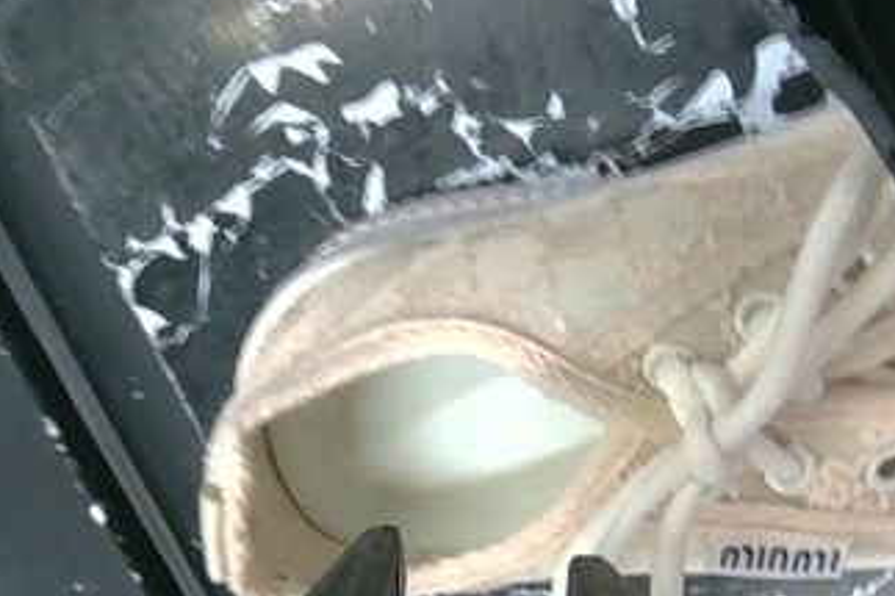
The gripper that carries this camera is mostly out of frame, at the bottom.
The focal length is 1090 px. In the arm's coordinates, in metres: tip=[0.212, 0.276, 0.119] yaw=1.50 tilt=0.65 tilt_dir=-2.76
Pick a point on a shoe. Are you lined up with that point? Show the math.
Shoe: pixel (713, 364)
Where the gripper would land if lowered straight down: (550, 482)
Offset right in the image ≈ 0.027 m
Offset up in the image ≈ 0.024 m
Image right, in the arm's axes = (cos(yaw), sin(yaw)) = (cos(1.50), sin(1.50)) = (0.071, 0.997)
Image up, in the arm's axes = (-sin(yaw), cos(yaw)) = (-0.997, 0.071)
Move = offset right · image right + offset up · image up = 0.027 · (0.071, 0.997) + 0.024 · (-0.997, 0.071) = (-0.022, 0.029) m
Goal = tip + move = (0.212, 0.276) + (-0.022, 0.029) = (0.190, 0.305) m
Distance to move = √((-0.022)² + 0.029²) = 0.036 m
Lined up (within 0.02 m)? 0.036 ≥ 0.02, so no
